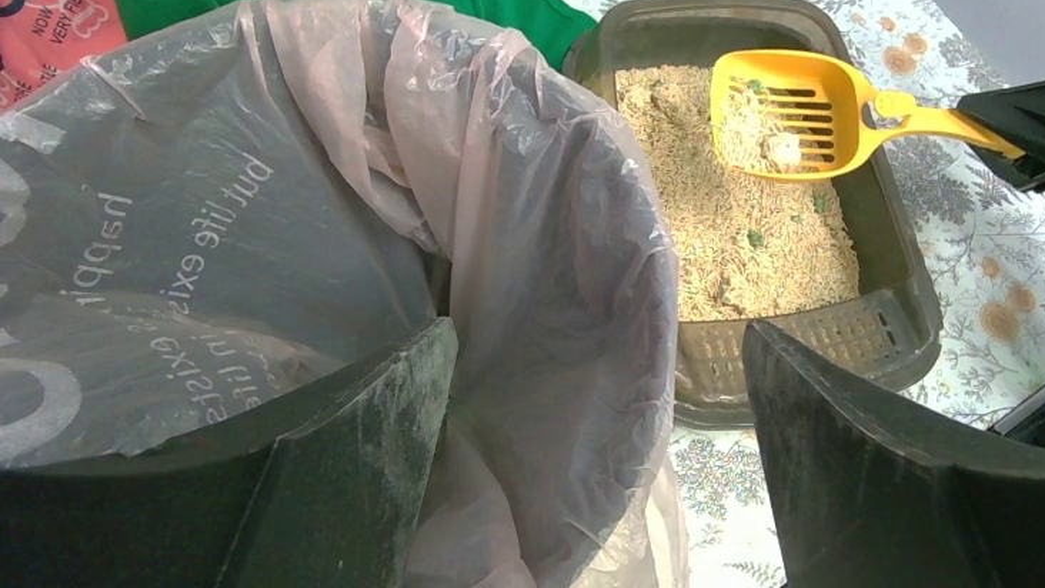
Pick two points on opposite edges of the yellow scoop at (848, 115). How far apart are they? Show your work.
Real span ≈ 17.8 cm
Edge pixels: (711, 115), (960, 115)
Span in the image = 960 − 711 = 249 px
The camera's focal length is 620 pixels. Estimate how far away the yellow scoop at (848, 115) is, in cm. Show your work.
Depth = focal length × real span ÷ span in the image = 620 × 17.8 ÷ 249 = 44.3 cm
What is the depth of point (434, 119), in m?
0.24
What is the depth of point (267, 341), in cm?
26.8
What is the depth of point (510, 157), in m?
0.24
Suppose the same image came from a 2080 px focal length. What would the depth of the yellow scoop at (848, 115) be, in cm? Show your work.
Depth = focal length × real span ÷ span in the image = 2080 × 17.8 ÷ 249 = 148.7 cm
